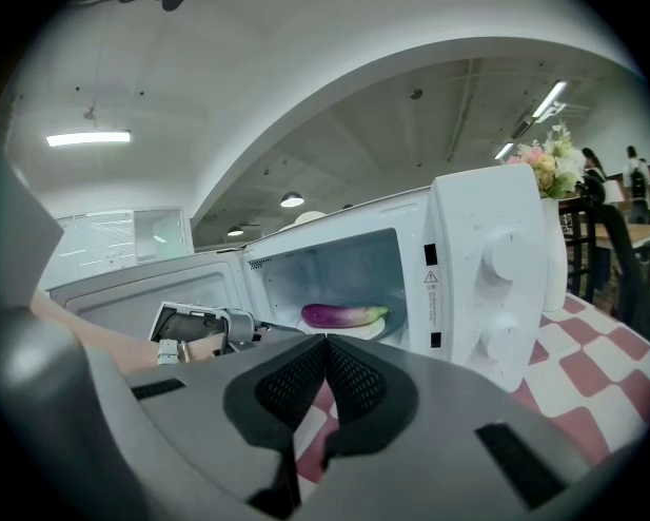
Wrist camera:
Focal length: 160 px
* **depth to the white plate located at <373, 329> (cm):** 24.9
* **depth to the purple eggplant located at <343, 315> (cm):** 27.5
* **depth to the spot at pixel <366, 314> (cm):** 26.5
